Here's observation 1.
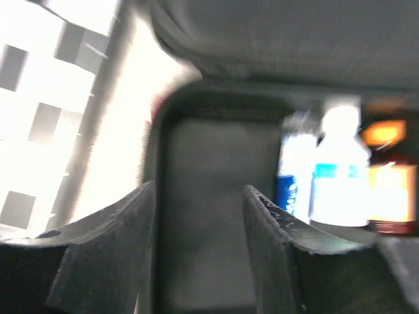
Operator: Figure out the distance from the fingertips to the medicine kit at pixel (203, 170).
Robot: The gap is 9.4 cm.
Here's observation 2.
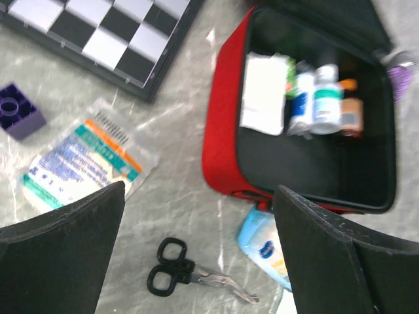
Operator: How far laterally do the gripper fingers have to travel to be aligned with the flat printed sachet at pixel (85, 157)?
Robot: Around 12.4 cm left.
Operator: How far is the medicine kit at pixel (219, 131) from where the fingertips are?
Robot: Around 14.7 cm to the medicine kit at pixel (219, 131).
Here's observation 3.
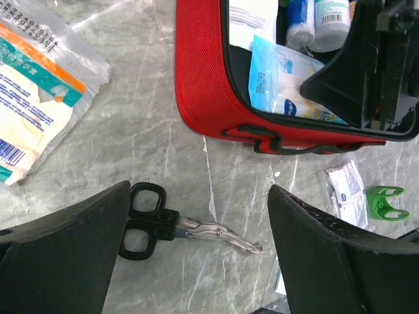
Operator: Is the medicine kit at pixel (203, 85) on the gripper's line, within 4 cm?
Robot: yes
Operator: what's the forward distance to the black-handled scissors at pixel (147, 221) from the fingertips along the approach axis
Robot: 1.2 cm along the approach axis.
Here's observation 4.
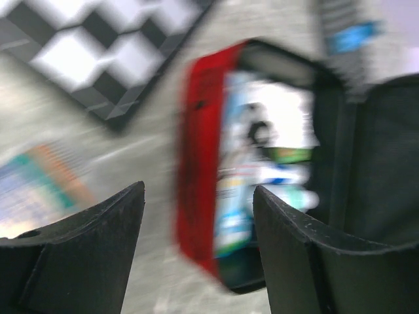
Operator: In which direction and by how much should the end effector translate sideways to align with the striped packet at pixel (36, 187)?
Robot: Estimate: 14.2 cm left.
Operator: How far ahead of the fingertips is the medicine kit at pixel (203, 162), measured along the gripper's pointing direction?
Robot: I'd say 7.4 cm.
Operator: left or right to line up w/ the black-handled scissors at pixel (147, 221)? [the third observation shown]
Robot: Left, no doubt.
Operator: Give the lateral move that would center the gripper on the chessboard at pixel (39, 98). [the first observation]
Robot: Close to 13.2 cm left.
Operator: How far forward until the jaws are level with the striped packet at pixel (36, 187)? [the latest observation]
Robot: Close to 3.6 cm.
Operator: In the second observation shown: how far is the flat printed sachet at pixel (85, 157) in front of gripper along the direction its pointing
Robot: That'd be 8.7 cm.
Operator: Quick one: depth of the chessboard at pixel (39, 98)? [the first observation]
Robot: 20.5 cm from the camera.
